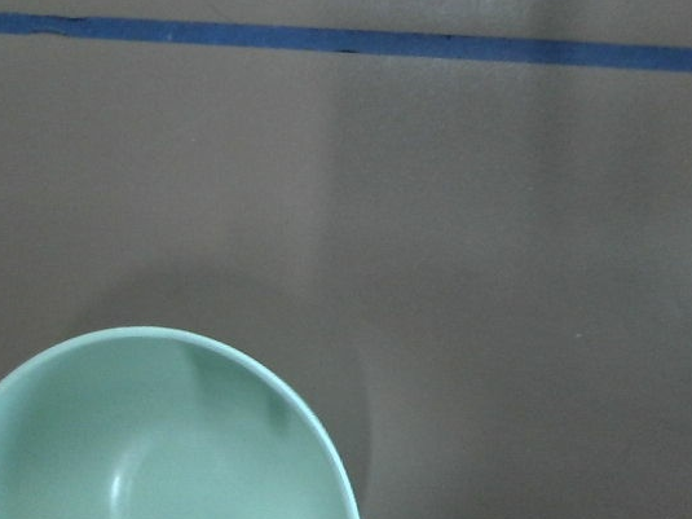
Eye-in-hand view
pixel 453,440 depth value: 8.9 in.
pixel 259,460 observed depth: 8.9 in.
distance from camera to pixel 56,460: 8.5 in.
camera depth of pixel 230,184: 9.7 in.
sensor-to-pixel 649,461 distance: 8.5 in.
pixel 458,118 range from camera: 9.3 in.
